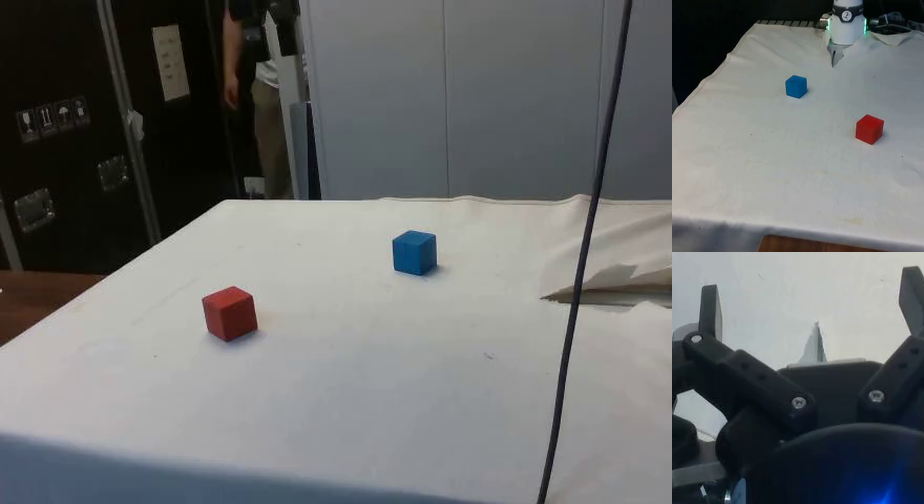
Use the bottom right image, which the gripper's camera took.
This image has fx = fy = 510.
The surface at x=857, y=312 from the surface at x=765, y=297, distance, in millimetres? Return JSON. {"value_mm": 125}
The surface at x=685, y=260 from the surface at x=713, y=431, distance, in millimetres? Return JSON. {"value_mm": 347}
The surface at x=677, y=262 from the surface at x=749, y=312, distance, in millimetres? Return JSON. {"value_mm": 119}
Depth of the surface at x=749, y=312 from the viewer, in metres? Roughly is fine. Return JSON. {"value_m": 0.68}
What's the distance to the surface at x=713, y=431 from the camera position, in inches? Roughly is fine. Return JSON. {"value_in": 34}
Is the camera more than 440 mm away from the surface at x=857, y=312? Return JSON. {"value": true}
